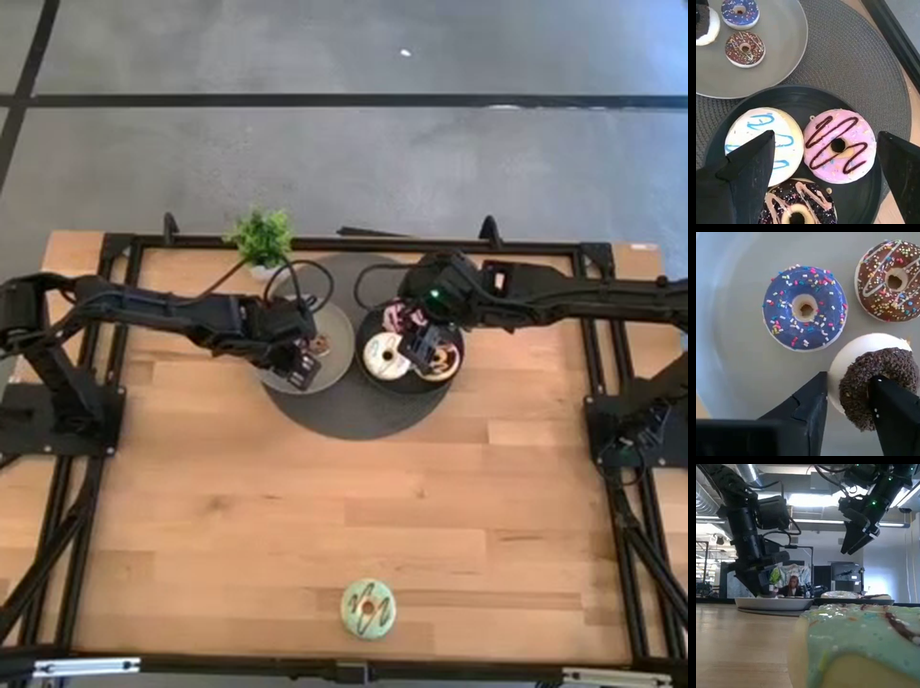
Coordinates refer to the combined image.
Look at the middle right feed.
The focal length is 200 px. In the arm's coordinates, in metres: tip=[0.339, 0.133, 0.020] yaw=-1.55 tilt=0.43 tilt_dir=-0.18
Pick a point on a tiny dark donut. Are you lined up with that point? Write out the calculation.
Tiny dark donut: at (884, 372)
Spot straight below the gripper: (842, 381)
Gap right in the picture ≈ 0.017 m
Gap up in the picture ≈ 0.006 m
Picture right, in the arm's axes = (cos(yaw), sin(yaw)) = (cos(-1.55), sin(-1.55)) = (0.021, -1.000)
Picture up, in the arm's axes = (-sin(yaw), cos(yaw)) = (1.000, 0.021)
Move = gap right × picture right + gap up × picture up = 0.017 × (0.021, -1.000) + 0.006 × (1.000, 0.021) = (0.006, -0.017) m
Target = tip + move = (0.339, 0.133) + (0.006, -0.017) = (0.345, 0.116) m
Distance to move = √(0.006² + (-0.017)²) = 0.018 m
Lined up (within 0.02 m)? 0.018 < 0.02, so yes
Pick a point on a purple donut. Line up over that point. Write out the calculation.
Purple donut: at (804, 308)
Spot straight below the gripper: (842, 381)
Gap right in the picture ≈ -0.021 m
Gap up in the picture ≈ 0.042 m
Picture right, in the arm's axes = (cos(yaw), sin(yaw)) = (cos(-1.55), sin(-1.55)) = (0.021, -1.000)
Picture up, in the arm's axes = (-sin(yaw), cos(yaw)) = (1.000, 0.021)
Move = gap right × picture right + gap up × picture up = -0.021 × (0.021, -1.000) + 0.042 × (1.000, 0.021) = (0.042, 0.022) m
Target = tip + move = (0.339, 0.133) + (0.042, 0.022) = (0.381, 0.155) m
Distance to move = √(0.042² + 0.022²) = 0.047 m
Already lined up (within 0.02 m)? 0.047 ≥ 0.02, so no
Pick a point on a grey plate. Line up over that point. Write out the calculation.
Grey plate: at (729, 375)
Spot straight below the gripper: (842, 381)
Gap right in the picture ≈ -0.067 m
Gap up in the picture ≈ 0.002 m
Picture right, in the arm's axes = (cos(yaw), sin(yaw)) = (cos(-1.55), sin(-1.55)) = (0.021, -1.000)
Picture up, in the arm's axes = (-sin(yaw), cos(yaw)) = (1.000, 0.021)
Move = gap right × picture right + gap up × picture up = -0.067 × (0.021, -1.000) + 0.002 × (1.000, 0.021) = (0.001, 0.067) m
Target = tip + move = (0.339, 0.133) + (0.001, 0.067) = (0.340, 0.200) m
Distance to move = √(0.001² + 0.067²) = 0.067 m
Already lined up (within 0.02 m)? 0.067 ≥ 0.02, so no
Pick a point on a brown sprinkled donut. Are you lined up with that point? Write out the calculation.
Brown sprinkled donut: at (896, 280)
Spot straight below the gripper: (842, 381)
Gap right in the picture ≈ 0.035 m
Gap up in the picture ≈ 0.059 m
Picture right, in the arm's axes = (cos(yaw), sin(yaw)) = (cos(-1.55), sin(-1.55)) = (0.021, -1.000)
Picture up, in the arm's axes = (-sin(yaw), cos(yaw)) = (1.000, 0.021)
Move = gap right × picture right + gap up × picture up = 0.035 × (0.021, -1.000) + 0.059 × (1.000, 0.021) = (0.060, -0.034) m
Target = tip + move = (0.339, 0.133) + (0.060, -0.034) = (0.399, 0.099) m
Distance to move = √(0.060² + (-0.034)²) = 0.069 m
Lined up (within 0.02 m)? 0.069 ≥ 0.02, so no
